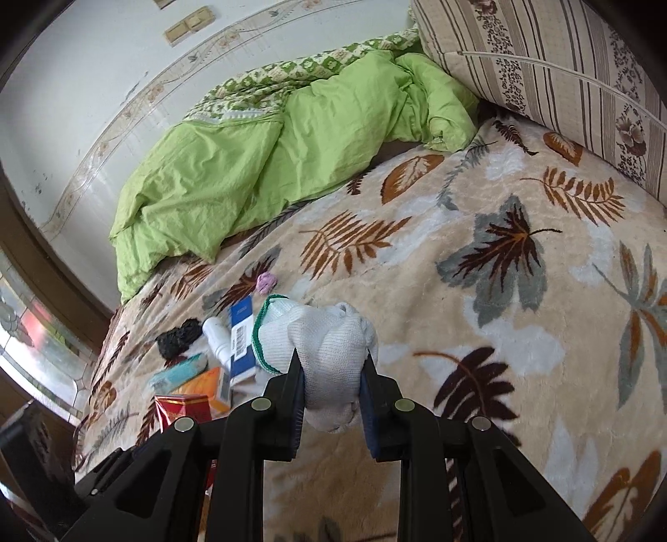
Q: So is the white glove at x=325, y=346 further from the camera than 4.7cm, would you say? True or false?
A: True.
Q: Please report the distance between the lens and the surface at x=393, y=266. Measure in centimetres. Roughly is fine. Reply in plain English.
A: The estimated depth of the surface at x=393, y=266 from the camera is 27cm.
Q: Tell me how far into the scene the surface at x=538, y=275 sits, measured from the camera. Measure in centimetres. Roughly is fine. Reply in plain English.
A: From where the picture was taken, the surface at x=538, y=275 is about 17cm away.
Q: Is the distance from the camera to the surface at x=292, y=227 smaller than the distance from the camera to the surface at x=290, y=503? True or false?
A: False.
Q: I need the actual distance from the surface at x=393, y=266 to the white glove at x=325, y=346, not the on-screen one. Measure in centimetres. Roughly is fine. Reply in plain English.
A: Straight-line distance, the surface at x=393, y=266 to the white glove at x=325, y=346: 17cm.
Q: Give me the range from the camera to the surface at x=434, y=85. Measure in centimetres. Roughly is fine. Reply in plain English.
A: Measured from the camera, the surface at x=434, y=85 is 36cm away.
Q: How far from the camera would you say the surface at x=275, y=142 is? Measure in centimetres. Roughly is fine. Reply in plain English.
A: Seen from the camera, the surface at x=275, y=142 lies at a depth of 47cm.
